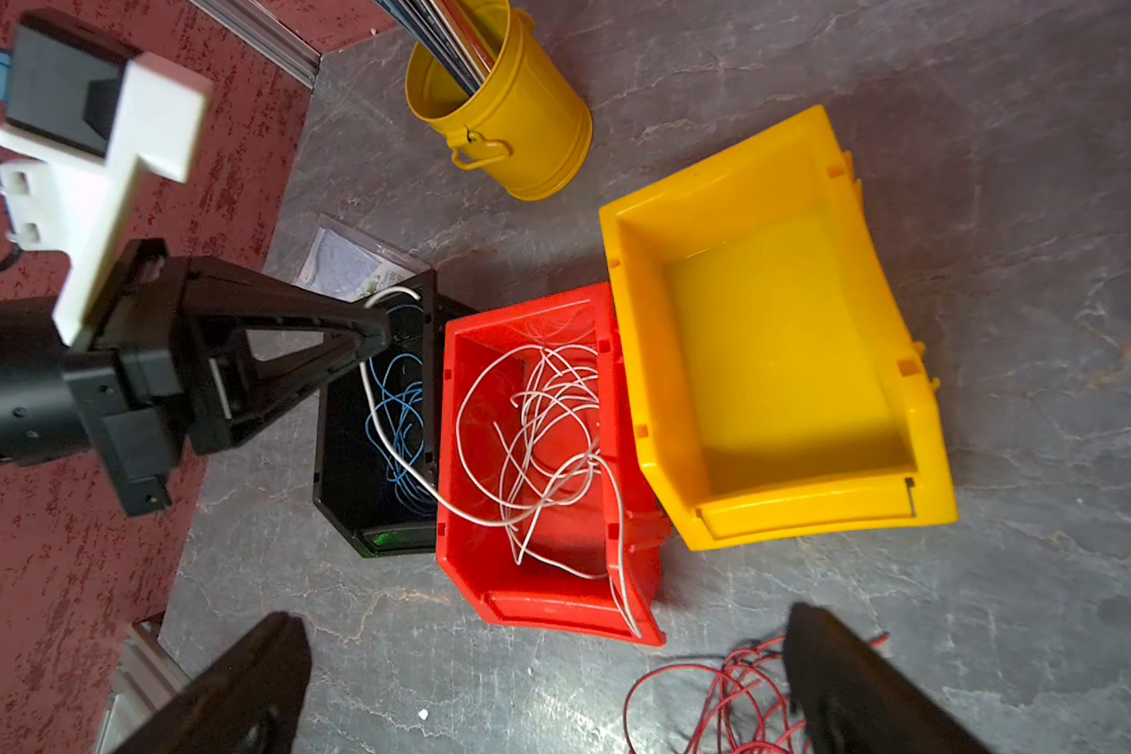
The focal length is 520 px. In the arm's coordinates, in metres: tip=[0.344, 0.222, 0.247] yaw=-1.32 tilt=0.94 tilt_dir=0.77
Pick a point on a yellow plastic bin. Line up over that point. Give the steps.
Yellow plastic bin: at (780, 387)
Where the gripper would land: (779, 568)
Error right in the picture ≈ 0.013 m
Error up in the picture ≈ 0.091 m
Picture right, in the arm's axes = (cos(yaw), sin(yaw)) = (cos(-1.32), sin(-1.32)) = (0.248, -0.969)
Picture up, in the arm's axes = (-sin(yaw), cos(yaw)) = (0.969, 0.248)
Move = error right × picture right + error up × picture up = 0.013 × (0.248, -0.969) + 0.091 × (0.969, 0.248) = (0.091, 0.010) m
New position = tip + move = (0.344, 0.222) + (0.091, 0.010) = (0.435, 0.232) m
Length of the move = √(0.091² + 0.010²) = 0.092 m
Lined up before moving (within 0.02 m)? 0.092 ≥ 0.02, so no
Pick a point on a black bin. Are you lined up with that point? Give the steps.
Black bin: at (355, 496)
Where the gripper would land: (779, 568)
Error right in the picture ≈ -0.292 m
Error up in the picture ≈ 0.038 m
Picture right, in the arm's axes = (cos(yaw), sin(yaw)) = (cos(-1.32), sin(-1.32)) = (0.248, -0.969)
Picture up, in the arm's axes = (-sin(yaw), cos(yaw)) = (0.969, 0.248)
Move = error right × picture right + error up × picture up = -0.292 × (0.248, -0.969) + 0.038 × (0.969, 0.248) = (-0.036, 0.292) m
New position = tip + move = (0.344, 0.222) + (-0.036, 0.292) = (0.308, 0.514) m
Length of the move = √((-0.036)² + 0.292²) = 0.294 m
Lined up (within 0.02 m)? 0.294 ≥ 0.02, so no
